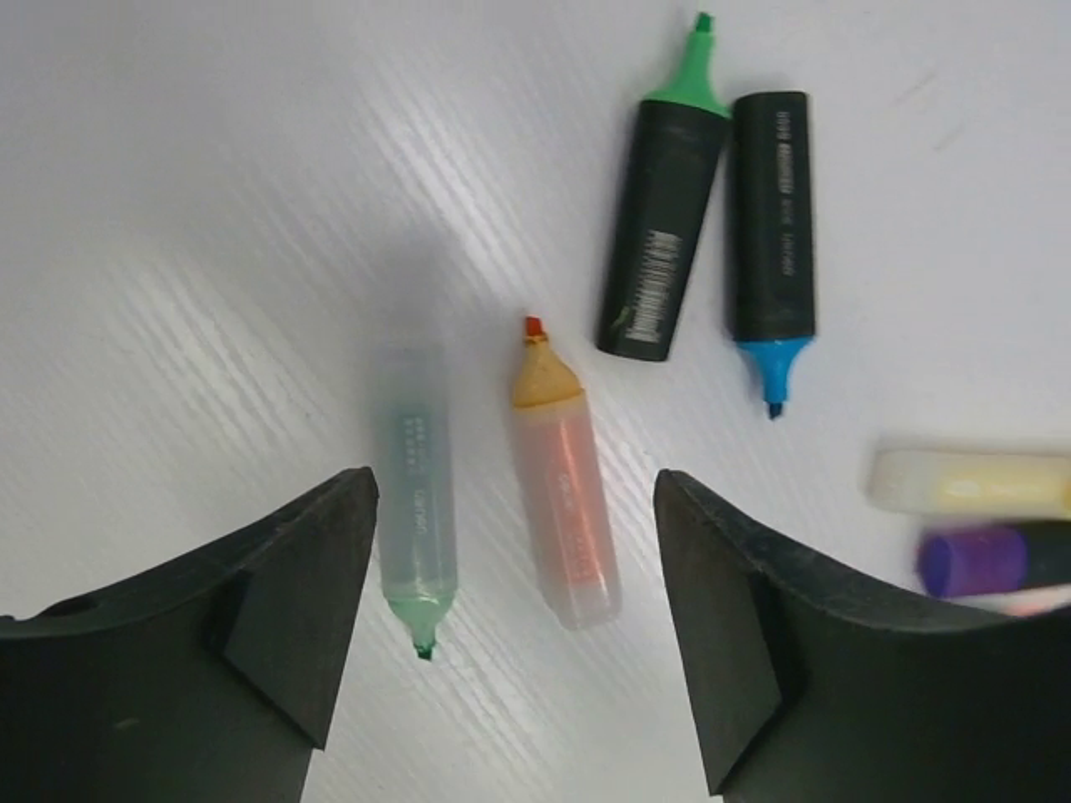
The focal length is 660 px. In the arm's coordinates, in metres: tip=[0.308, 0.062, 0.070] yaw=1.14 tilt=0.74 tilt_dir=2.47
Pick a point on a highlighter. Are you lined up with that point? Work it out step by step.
Highlighter: pixel (553, 419)
Where the gripper would land if it went straight down: (483, 431)
Offset right in the image ~ 0.020 m
Offset up in the image ~ 0.005 m
Image right, in the arm's axes = (cos(yaw), sin(yaw)) = (cos(1.14), sin(1.14)) = (0.418, 0.909)
Image up, in the arm's axes = (-sin(yaw), cos(yaw)) = (-0.909, 0.418)
Move = offset right * image right + offset up * image up = 0.020 * (0.418, 0.909) + 0.005 * (-0.909, 0.418) = (0.004, 0.020) m
Goal = tip + move = (0.308, 0.062) + (0.004, 0.020) = (0.312, 0.082) m
Length of the move = sqrt(0.004**2 + 0.020**2) = 0.02040 m
Lined up (within 0.02 m)? 0.02040 >= 0.02, so no
